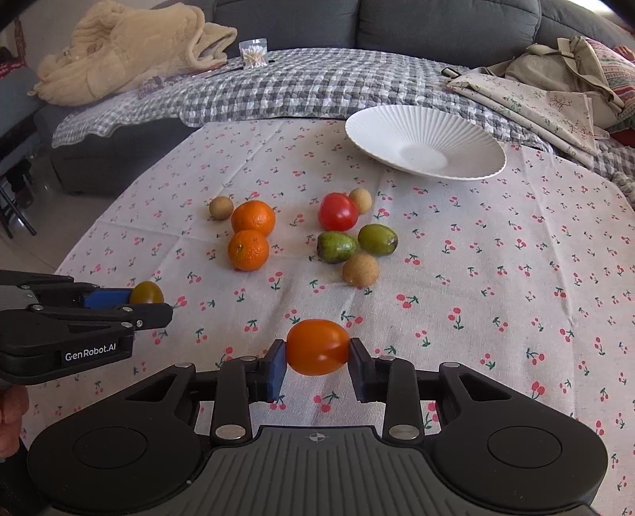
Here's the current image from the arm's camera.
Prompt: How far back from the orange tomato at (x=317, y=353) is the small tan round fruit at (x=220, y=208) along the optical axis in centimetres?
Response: 17.5

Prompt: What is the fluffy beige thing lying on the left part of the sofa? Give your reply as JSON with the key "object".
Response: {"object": "blanket"}

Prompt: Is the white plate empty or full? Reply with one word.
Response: Empty

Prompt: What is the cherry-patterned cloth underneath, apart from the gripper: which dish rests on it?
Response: The white ribbed plate

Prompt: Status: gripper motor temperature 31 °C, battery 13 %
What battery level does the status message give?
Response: 13 %

